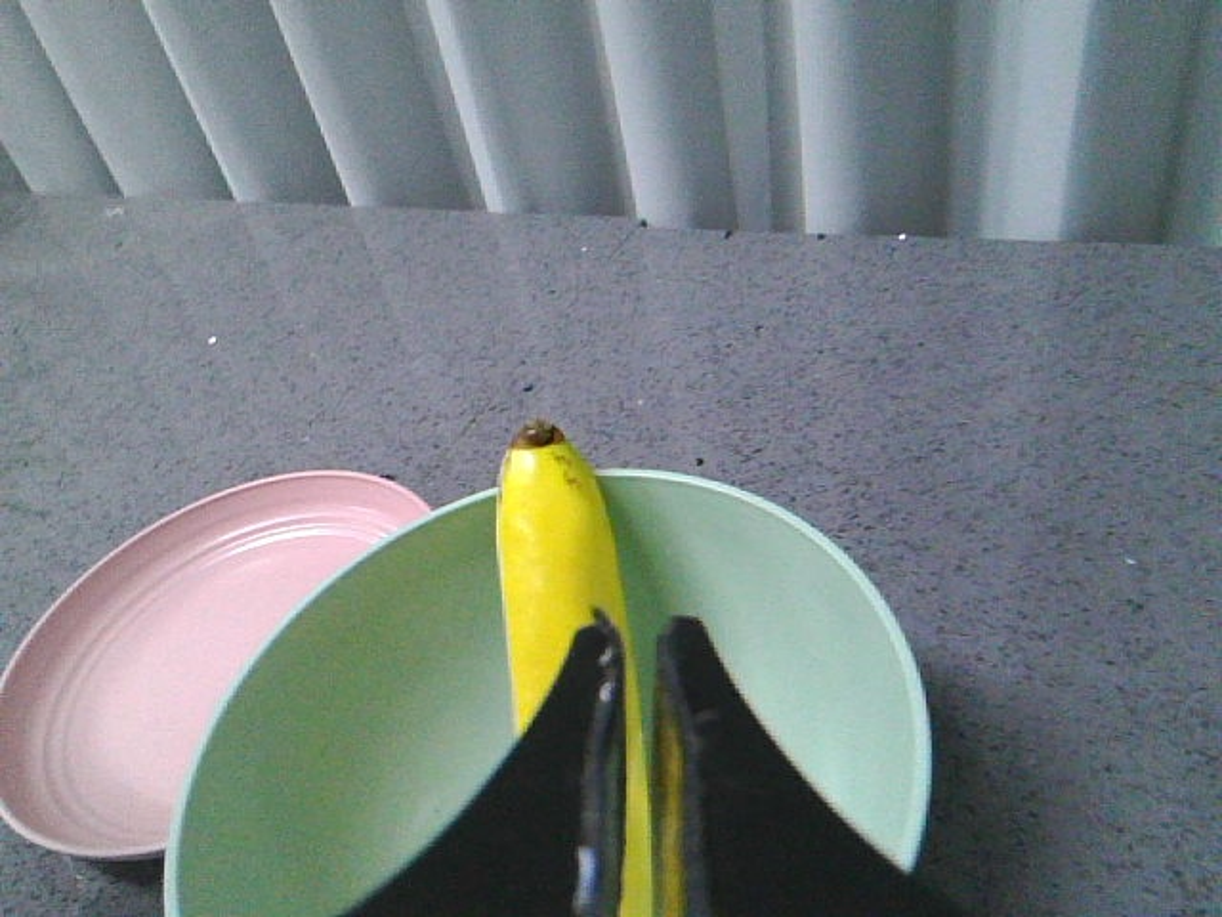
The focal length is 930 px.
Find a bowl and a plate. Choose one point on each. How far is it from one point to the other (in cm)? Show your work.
Bowl: at (367, 725), depth: about 31.1 cm
Plate: at (117, 682), depth: about 41.8 cm
Difference in the image plane: about 14.0 cm
Depth difference = 41.8 - 31.1 = 10.7 cm
Distance = sqrt(difference in the image plane^2 + depth difference^2) = sqrt(14.0^2 + 10.7^2) = 17.6 cm
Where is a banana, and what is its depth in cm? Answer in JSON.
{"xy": [558, 558], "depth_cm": 29.2}
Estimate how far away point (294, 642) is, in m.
0.293
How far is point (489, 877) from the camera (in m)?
0.065
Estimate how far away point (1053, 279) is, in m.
0.527
